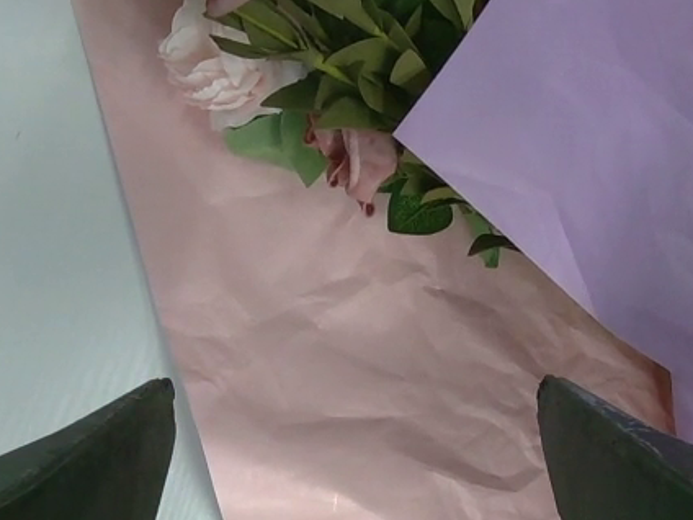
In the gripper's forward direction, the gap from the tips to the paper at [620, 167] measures 128 millimetres.
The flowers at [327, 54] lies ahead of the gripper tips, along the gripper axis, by 120 millimetres.
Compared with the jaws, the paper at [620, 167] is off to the right.
